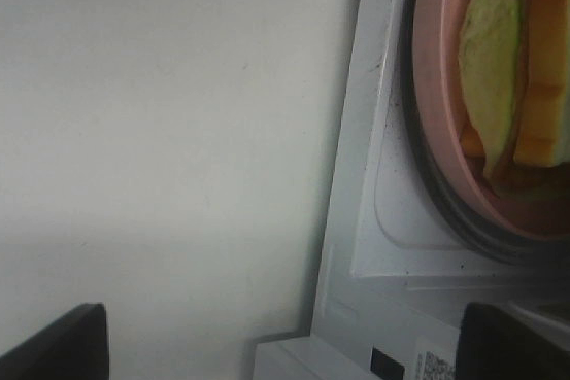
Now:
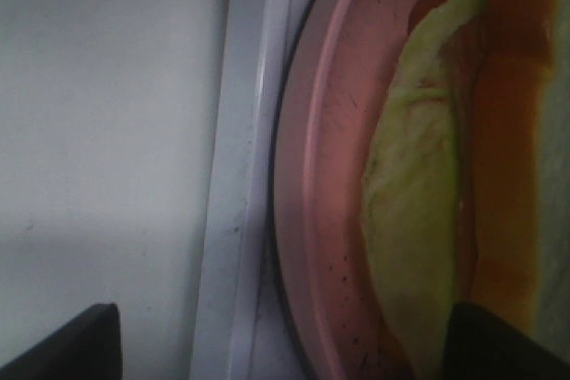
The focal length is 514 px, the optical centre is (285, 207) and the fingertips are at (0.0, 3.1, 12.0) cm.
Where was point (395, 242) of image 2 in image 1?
[478, 72]
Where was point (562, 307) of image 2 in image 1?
out of view
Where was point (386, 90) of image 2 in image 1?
out of view
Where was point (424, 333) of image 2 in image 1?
[493, 130]
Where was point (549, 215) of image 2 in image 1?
out of view
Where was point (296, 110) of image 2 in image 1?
out of view
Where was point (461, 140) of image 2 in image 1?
[522, 9]
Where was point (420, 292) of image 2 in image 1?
[491, 104]
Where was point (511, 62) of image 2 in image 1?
out of view
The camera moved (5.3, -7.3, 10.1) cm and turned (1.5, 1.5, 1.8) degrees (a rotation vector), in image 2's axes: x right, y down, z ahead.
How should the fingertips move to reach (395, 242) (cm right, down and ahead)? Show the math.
In image 1: (478, 72)
Lens distortion: small
With the camera's turn undone = (478, 72) rotated by (-1.5, -1.5, -1.8) degrees = (458, 82)
Shift in y = 82 − 242 = -160 px
Pixels from centre = 82 − 207 = -125 px
Depth = (focal length × move down − pixels from centre × move ahead) / shift = (514 × (-7.3) − (-125) × 10.1) / (-160) = (-3752.2 − (-1262.5)) / (-160) = -2489.7 / (-160) = 15.6 cm
Right of the camera = (x − centre x) × depth / focal length = (395 − 285) × 15.6 / 514 = 3.3 cm
Down from the camera = (y − centre y) × depth / focal length = (242 − 207) × 15.6 / 514 = 1.1 cm
From the fingertips = (right, down, depth) − fingertips = (3.3, 1.1, 15.6) − (0.0, 3.1, 12.0) = (3.3, -2.0, 3.6) cm
If I closed now, would that point be between the fingertips? no
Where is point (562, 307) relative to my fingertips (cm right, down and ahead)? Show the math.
In image 1: out of view, so can't triangulate
Depth ≈ 15.0 cm
Right of the camera = (x − centre x) × depth / focal length = (562 − 285) × 15.0 / 514 = 8.1 cm
Down from the camera = (y − centre y) × depth / focal length = (307 − 207) × 15.0 / 514 = 2.9 cm
From the fingertips = (right, down, depth) − fingertips = (8.1, 2.9, 15.0) − (0.0, 3.1, 12.0) = (8.1, -0.2, 3.0) cm
If I closed now, would that point be between the fingertips? no
